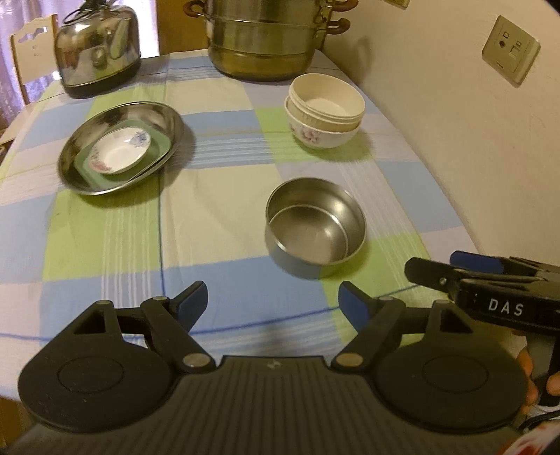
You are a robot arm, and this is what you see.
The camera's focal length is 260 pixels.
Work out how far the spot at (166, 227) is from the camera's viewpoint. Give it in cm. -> Approx. 29.8 centimetres
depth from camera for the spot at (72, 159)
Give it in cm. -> Approx. 31.3 centimetres
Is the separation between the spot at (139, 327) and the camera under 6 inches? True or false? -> True
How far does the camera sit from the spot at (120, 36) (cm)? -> Approx. 35.1 centimetres
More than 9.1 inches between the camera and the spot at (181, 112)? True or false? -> True
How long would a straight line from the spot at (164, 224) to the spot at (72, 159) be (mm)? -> Approx. 209 millimetres
